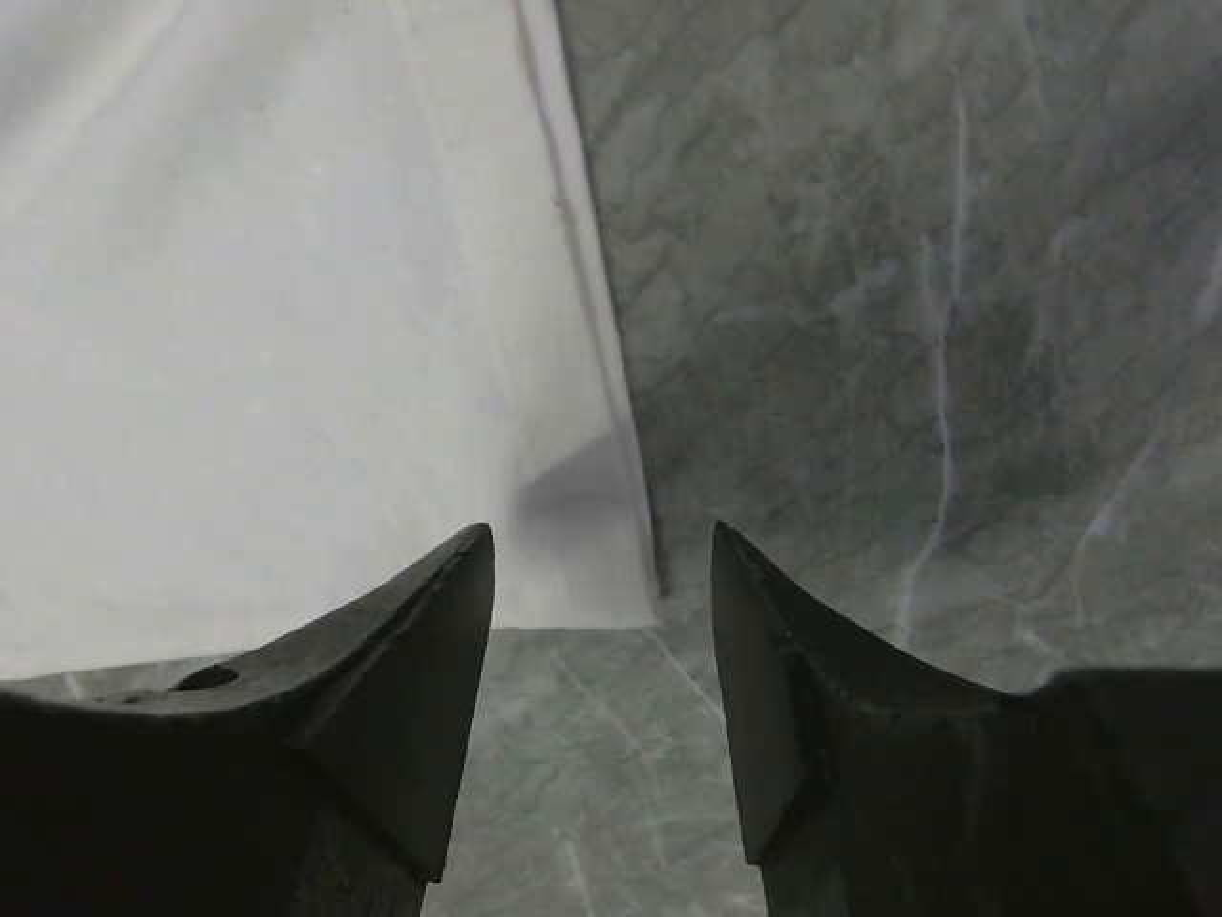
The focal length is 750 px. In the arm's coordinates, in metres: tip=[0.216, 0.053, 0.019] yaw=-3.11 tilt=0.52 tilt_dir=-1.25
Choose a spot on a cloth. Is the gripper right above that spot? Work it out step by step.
Cloth: pixel (308, 325)
Where the gripper would land: (612, 518)
Gap right in the image ~ -0.065 m
Gap up in the image ~ 0.040 m
Image right, in the arm's axes = (cos(yaw), sin(yaw)) = (cos(-3.11), sin(-3.11)) = (-1.000, -0.032)
Image up, in the arm's axes = (-sin(yaw), cos(yaw)) = (0.032, -1.000)
Move = gap right * image right + gap up * image up = -0.065 * (-1.000, -0.032) + 0.040 * (0.032, -1.000) = (0.066, -0.038) m
Target = tip + move = (0.216, 0.053) + (0.066, -0.038) = (0.282, 0.015) m
Length of the move = sqrt(0.066**2 + (-0.038)**2) = 0.076 m
Lined up (within 0.02 m)? 0.076 >= 0.02, so no
